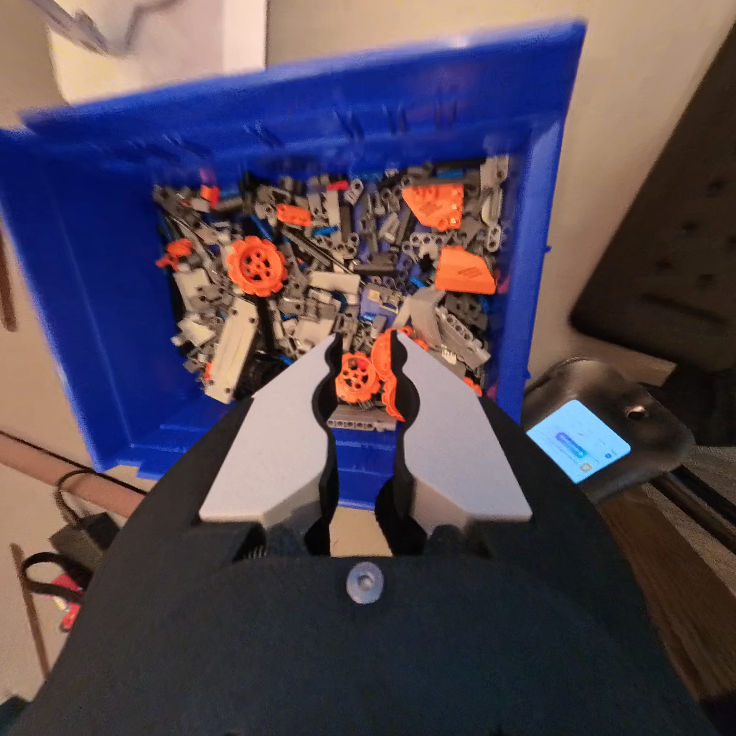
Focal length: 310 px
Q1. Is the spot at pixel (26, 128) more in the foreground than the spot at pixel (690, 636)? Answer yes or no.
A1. Yes

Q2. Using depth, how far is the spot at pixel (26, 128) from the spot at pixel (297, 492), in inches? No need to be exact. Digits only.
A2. 9

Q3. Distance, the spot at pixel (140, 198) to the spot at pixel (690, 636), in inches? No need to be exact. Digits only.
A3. 25

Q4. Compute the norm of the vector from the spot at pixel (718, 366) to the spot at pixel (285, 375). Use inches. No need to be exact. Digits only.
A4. 10

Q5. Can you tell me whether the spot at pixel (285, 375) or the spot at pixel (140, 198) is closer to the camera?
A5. spot at pixel (285, 375)

